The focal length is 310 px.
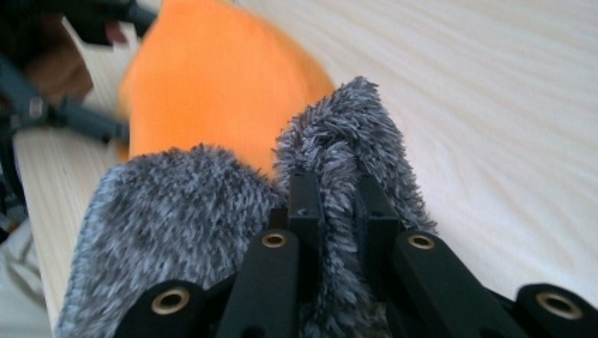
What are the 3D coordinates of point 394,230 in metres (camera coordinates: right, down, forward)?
(0.023, 0.015, 0.074)

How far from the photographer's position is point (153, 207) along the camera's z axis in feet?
0.338

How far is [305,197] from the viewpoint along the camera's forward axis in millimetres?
83

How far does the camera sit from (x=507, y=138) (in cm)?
19.8

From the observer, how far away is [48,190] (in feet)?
0.763

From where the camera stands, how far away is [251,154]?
0.132m

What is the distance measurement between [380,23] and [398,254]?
0.279 m

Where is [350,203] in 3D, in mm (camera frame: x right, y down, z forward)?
(15, 10, 90)

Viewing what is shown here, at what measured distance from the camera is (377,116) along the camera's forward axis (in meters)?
0.126

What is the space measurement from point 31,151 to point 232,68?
0.227 m

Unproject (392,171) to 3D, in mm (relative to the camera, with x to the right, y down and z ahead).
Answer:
(34, 1, 110)

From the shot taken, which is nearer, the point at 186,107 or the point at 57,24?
the point at 186,107

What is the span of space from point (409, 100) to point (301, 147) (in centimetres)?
14.8

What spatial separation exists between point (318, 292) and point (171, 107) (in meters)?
0.109

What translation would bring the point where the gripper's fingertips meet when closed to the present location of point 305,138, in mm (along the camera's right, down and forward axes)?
(-6, -18, 3)

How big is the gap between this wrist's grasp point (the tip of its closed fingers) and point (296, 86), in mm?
60

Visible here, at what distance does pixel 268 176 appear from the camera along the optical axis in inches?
4.81

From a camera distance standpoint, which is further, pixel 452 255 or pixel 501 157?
pixel 501 157

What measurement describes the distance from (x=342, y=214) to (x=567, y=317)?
51 millimetres

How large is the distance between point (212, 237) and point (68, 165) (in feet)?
0.720

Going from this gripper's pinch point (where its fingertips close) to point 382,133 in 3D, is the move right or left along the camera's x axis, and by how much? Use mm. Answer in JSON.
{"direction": "right", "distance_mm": 24}

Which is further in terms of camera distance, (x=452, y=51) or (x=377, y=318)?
(x=452, y=51)

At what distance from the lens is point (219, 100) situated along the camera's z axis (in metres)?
0.145

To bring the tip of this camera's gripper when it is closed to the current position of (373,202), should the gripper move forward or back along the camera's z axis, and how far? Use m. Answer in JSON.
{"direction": "back", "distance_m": 0.032}

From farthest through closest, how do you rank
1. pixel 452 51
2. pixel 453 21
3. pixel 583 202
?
pixel 453 21
pixel 452 51
pixel 583 202

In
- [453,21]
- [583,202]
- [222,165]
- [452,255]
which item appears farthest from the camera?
[453,21]

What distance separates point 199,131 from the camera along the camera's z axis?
0.453 feet
